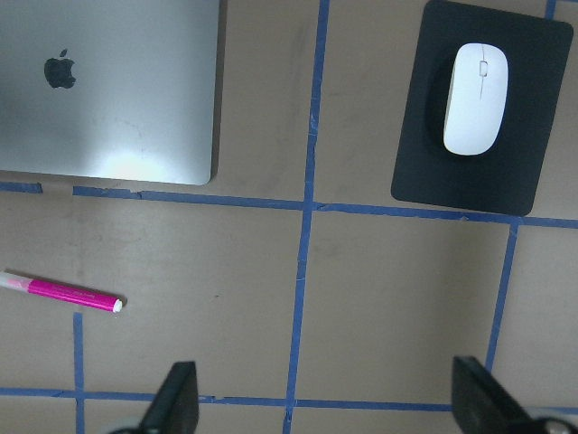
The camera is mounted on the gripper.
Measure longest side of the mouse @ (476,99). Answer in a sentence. Tip to tip, the mouse @ (476,99) measures about 11.2 centimetres.
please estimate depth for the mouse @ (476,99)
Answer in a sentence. From where the picture was taken, the mouse @ (476,99) is about 42.4 centimetres away.
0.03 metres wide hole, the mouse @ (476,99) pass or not No.
